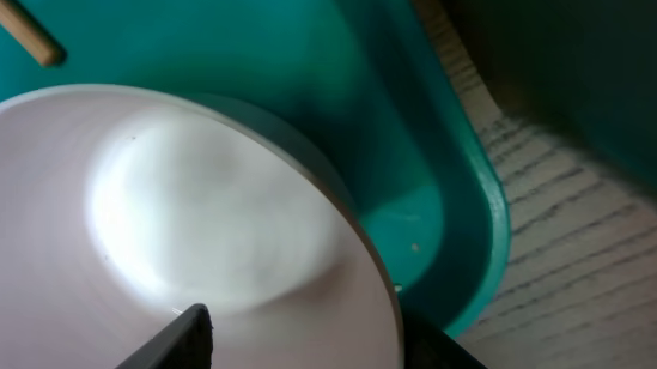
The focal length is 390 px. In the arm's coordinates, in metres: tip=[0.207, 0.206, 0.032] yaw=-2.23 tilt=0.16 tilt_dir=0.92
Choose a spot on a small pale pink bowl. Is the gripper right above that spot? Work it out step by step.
Small pale pink bowl: pixel (163, 219)
Spot straight below the gripper: (322, 227)
Error right in the image ≈ -0.051 m
Error up in the image ≈ 0.002 m
Image right, in the arm's axes = (cos(yaw), sin(yaw)) = (cos(-2.23), sin(-2.23)) = (-0.612, -0.790)
Image up, in the arm's axes = (-sin(yaw), cos(yaw)) = (0.790, -0.612)
Move = error right * image right + error up * image up = -0.051 * (-0.612, -0.790) + 0.002 * (0.790, -0.612) = (0.033, 0.039) m
Goal = tip + move = (0.207, 0.206) + (0.033, 0.039) = (0.240, 0.245) m
Length of the move = sqrt(0.033^2 + 0.039^2) = 0.051 m
Lined up (within 0.02 m)? 0.051 >= 0.02, so no
